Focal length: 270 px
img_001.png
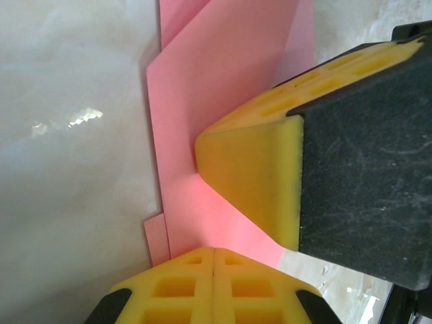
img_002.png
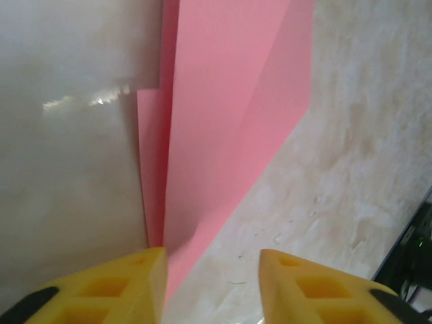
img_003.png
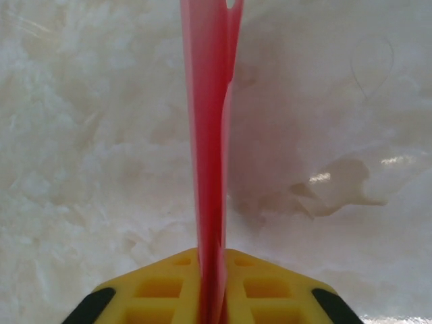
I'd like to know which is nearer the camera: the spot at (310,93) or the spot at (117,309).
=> spot at (117,309)
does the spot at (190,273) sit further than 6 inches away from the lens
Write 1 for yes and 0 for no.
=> 0
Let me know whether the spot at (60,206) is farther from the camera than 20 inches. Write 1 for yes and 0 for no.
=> 0
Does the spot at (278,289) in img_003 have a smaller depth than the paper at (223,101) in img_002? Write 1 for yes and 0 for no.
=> 1
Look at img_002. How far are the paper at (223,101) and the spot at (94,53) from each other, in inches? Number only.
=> 2.1
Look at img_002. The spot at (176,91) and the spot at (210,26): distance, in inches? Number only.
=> 1.2
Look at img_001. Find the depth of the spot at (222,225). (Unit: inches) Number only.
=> 4.0
